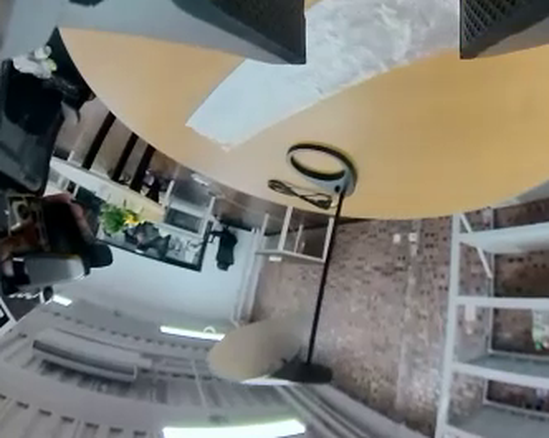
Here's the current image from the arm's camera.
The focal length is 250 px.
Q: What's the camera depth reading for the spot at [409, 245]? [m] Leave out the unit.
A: 2.38
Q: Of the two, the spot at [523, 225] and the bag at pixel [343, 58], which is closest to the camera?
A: bag at pixel [343, 58]
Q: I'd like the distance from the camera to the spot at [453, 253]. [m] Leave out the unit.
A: 1.31
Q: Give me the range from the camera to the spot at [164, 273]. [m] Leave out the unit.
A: 5.72
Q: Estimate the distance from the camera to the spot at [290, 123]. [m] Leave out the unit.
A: 0.42
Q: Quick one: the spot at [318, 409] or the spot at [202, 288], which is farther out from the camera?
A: spot at [202, 288]
